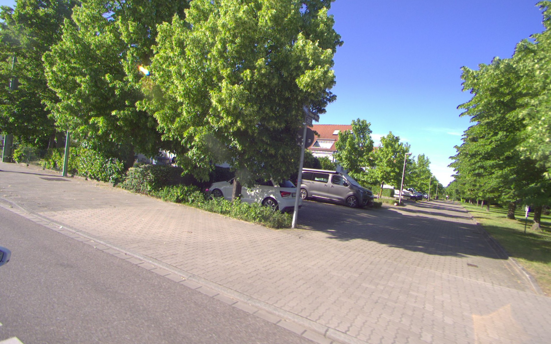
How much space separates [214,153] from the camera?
9.55 metres

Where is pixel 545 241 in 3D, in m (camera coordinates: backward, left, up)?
(-11.90, -11.29, -2.50)

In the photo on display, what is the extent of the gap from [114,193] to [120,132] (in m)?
2.26

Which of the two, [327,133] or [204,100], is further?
[327,133]

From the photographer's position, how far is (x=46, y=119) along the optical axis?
15.7m

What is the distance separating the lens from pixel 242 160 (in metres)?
8.76

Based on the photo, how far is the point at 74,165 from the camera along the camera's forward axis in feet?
46.8

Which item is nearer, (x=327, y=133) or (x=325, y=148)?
(x=325, y=148)

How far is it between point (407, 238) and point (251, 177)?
17.1 ft

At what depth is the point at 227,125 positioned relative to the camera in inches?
277

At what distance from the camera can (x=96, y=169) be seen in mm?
12808

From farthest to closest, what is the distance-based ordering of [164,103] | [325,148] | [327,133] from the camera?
[327,133] > [325,148] > [164,103]

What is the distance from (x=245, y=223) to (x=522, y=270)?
6524 mm

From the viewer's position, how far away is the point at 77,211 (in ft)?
22.8

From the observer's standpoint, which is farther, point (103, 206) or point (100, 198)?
point (100, 198)

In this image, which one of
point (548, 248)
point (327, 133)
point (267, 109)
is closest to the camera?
point (267, 109)

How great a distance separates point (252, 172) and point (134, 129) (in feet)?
24.2

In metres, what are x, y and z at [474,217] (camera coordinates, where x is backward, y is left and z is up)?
(-21.86, -15.24, -2.80)

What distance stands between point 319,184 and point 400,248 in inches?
401

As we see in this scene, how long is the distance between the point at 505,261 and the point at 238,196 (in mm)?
7763

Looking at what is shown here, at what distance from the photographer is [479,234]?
42.9 feet

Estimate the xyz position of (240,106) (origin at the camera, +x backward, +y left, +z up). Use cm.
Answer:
(-692, 88, 173)

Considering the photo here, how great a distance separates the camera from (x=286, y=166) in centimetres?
893
